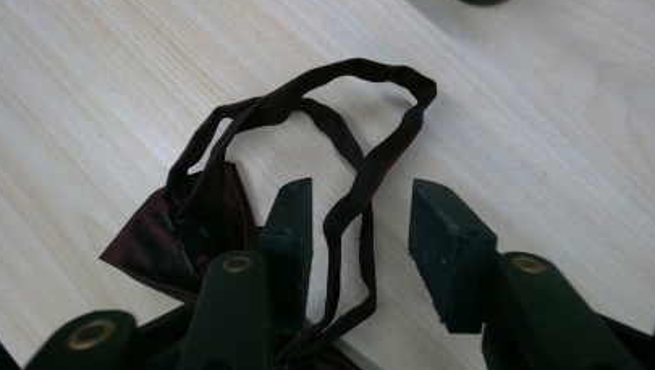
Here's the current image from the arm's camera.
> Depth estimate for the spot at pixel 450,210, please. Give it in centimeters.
about 8.1 cm
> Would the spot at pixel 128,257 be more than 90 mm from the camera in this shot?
yes
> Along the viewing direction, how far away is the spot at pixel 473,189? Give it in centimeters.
about 13.6 cm
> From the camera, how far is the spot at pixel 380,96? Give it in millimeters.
about 144 mm
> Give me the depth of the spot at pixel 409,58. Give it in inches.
about 5.7 in
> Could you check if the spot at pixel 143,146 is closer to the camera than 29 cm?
yes
